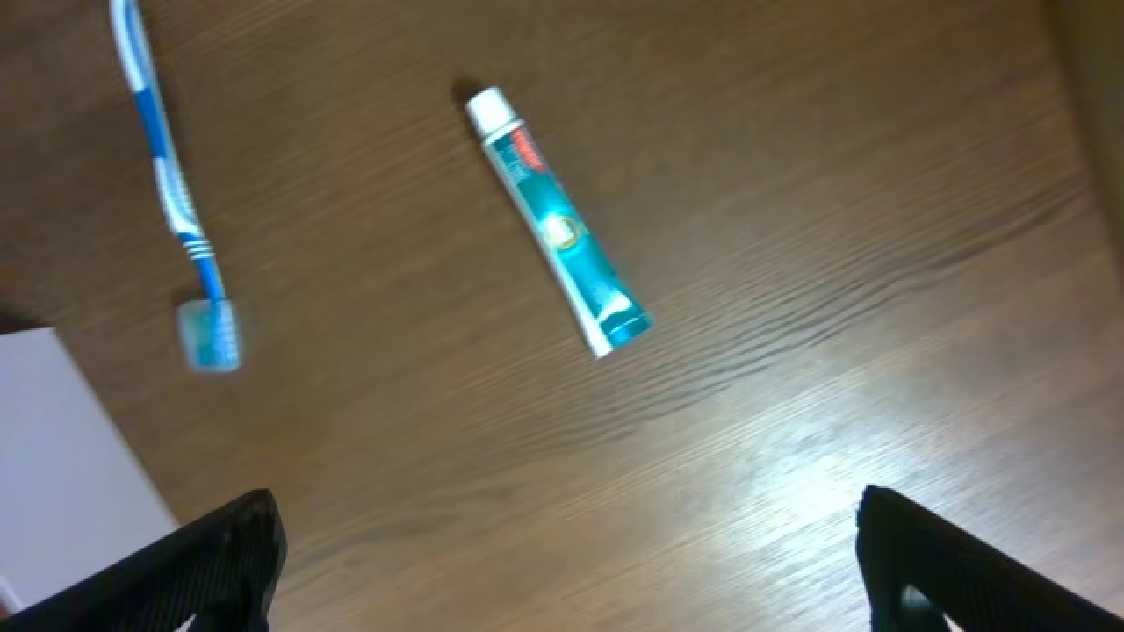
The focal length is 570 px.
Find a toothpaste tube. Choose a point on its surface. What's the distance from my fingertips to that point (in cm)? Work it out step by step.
Where the fingertips would meet: at (555, 523), depth ≈ 9.5 cm
Toothpaste tube: at (615, 322), depth ≈ 30.1 cm
Ahead = object depth - fingertip depth = 30.1 - 9.5 = 20.6 cm
Right of the fingertips ≈ 3.1 cm
Down from the fingertips ≈ -3.1 cm
Total distance = √(ahead² + right² + down²) = √(20.6² + 3.1² + (-3.1)²) = 21.1 cm
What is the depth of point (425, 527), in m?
0.322
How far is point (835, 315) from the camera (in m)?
0.323
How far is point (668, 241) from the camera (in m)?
0.311
